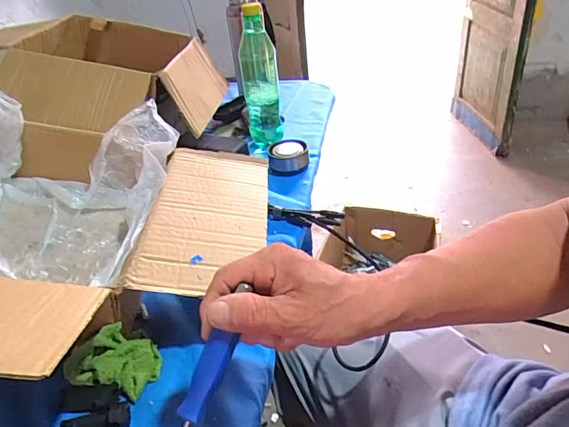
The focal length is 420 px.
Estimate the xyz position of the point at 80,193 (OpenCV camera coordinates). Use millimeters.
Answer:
(-268, -27, 555)

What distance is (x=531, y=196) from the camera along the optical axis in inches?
61.39

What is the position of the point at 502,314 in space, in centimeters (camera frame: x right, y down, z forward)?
(18.1, 8.4, 35.5)

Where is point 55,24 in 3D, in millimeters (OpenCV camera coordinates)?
(-389, -319, 709)

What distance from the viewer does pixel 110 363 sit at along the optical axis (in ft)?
1.245

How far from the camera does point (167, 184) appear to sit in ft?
1.623

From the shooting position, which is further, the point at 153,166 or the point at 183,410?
the point at 153,166

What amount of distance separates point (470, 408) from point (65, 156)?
1.796 feet

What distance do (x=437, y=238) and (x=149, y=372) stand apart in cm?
95.7

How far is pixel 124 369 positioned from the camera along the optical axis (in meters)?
0.385

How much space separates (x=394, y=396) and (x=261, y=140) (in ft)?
1.568

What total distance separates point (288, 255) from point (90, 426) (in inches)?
9.33

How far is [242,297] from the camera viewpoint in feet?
0.895

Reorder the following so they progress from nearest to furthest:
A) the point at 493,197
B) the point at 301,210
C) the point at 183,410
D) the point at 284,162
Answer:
the point at 183,410 < the point at 301,210 < the point at 284,162 < the point at 493,197

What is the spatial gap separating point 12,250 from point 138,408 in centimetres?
24.7

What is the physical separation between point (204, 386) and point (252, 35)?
56.2 cm

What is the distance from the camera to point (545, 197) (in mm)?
1557

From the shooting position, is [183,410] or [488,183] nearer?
[183,410]

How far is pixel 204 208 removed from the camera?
476 millimetres

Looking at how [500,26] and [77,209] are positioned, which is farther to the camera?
[500,26]

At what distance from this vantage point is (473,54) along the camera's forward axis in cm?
173.9

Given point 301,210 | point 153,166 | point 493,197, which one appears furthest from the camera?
point 493,197

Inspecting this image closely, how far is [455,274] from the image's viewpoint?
1.063 feet
